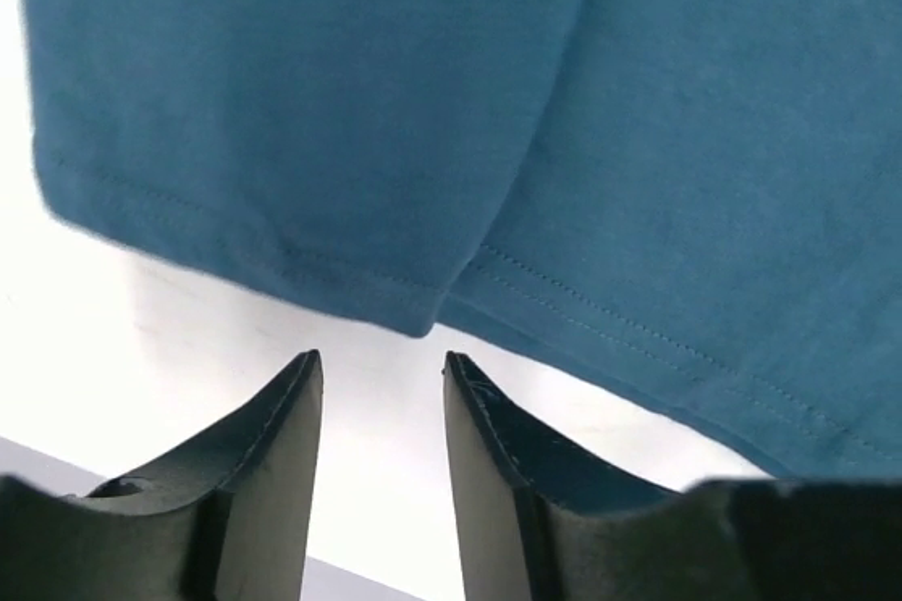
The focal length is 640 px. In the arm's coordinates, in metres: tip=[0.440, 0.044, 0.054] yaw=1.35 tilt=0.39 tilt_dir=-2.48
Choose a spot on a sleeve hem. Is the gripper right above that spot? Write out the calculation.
Sleeve hem: pixel (369, 298)
Spot straight below the gripper: (410, 306)
Gap right in the picture ≈ -0.011 m
Gap up in the picture ≈ 0.002 m
Picture right, in the arm's axes = (cos(yaw), sin(yaw)) = (cos(1.35), sin(1.35)) = (0.219, 0.976)
Picture up, in the arm's axes = (-sin(yaw), cos(yaw)) = (-0.976, 0.219)
Move = gap right × picture right + gap up × picture up = -0.011 × (0.219, 0.976) + 0.002 × (-0.976, 0.219) = (-0.004, -0.010) m
New position = tip + move = (0.440, 0.044) + (-0.004, -0.010) = (0.436, 0.034) m
Distance to move = √((-0.004)² + (-0.010)²) = 0.011 m
Lined up (within 0.02 m)? 0.011 < 0.02, so yes
